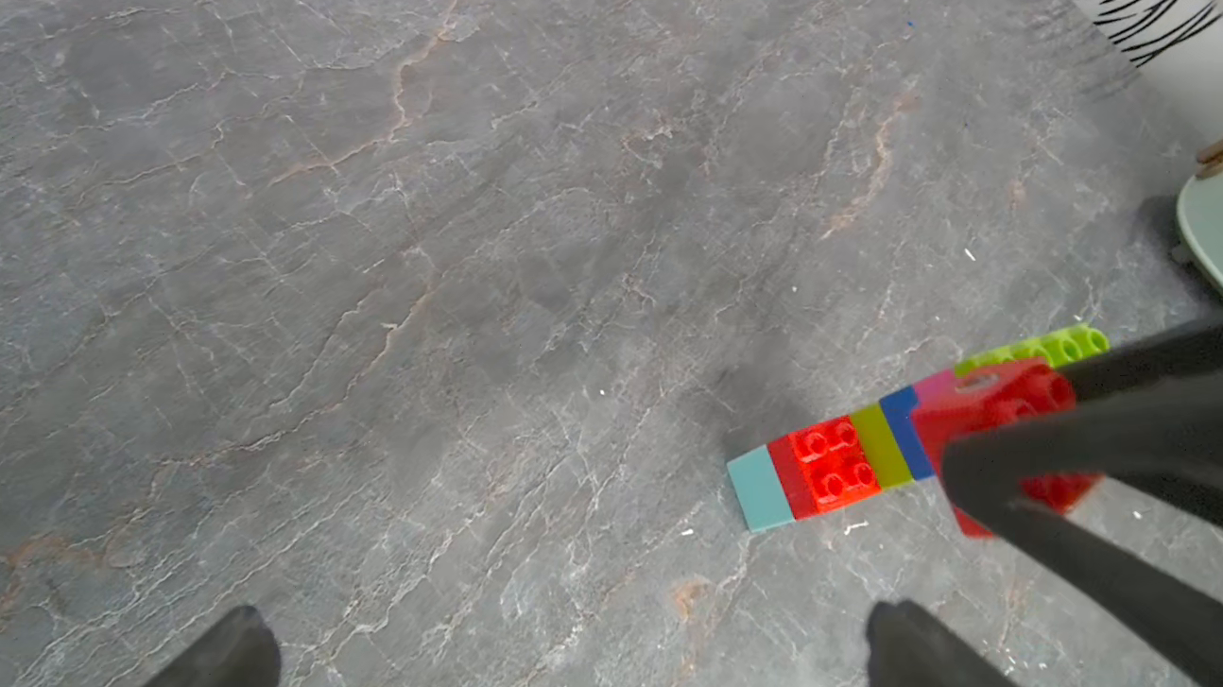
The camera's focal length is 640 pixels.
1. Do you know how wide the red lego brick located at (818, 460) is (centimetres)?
roughly 3.6 cm
